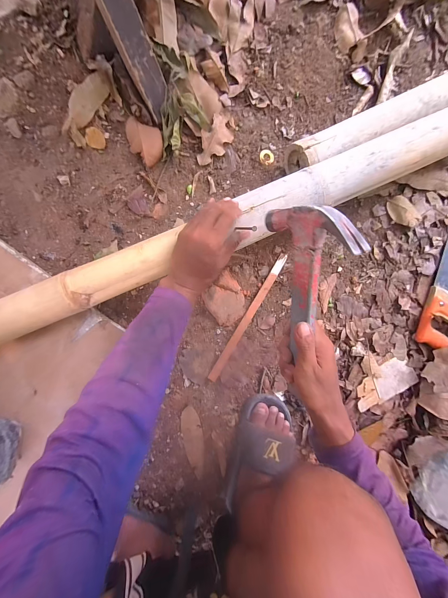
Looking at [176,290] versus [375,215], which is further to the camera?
[375,215]

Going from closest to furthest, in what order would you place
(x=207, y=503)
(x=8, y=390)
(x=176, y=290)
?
(x=176, y=290) → (x=8, y=390) → (x=207, y=503)

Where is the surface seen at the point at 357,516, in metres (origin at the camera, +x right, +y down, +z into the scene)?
(0.103, 0.168, 0.188)

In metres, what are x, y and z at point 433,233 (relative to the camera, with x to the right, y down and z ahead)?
(0.467, -0.145, 0.542)

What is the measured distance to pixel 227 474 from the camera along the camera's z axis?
1.743ft

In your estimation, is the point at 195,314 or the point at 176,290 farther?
the point at 195,314

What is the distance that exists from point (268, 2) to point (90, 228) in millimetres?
587

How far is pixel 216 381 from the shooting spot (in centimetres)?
52.2

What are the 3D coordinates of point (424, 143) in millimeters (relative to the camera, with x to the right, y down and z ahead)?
(336, -260, 409)

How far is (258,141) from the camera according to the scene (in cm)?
51.1

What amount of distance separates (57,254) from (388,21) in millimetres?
844

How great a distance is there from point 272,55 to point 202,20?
153 mm

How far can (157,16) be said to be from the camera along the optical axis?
439 millimetres

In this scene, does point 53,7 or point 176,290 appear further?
point 53,7

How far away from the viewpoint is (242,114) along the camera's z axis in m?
0.506

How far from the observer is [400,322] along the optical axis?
54.5 cm

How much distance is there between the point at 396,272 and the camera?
21.56 inches

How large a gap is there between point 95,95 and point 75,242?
0.291 metres

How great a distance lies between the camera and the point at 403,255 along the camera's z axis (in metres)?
0.548

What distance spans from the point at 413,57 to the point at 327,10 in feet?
0.718

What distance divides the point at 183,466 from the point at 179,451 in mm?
35

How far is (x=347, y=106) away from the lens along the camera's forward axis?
53.7cm

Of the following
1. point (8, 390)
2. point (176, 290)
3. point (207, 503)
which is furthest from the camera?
point (207, 503)
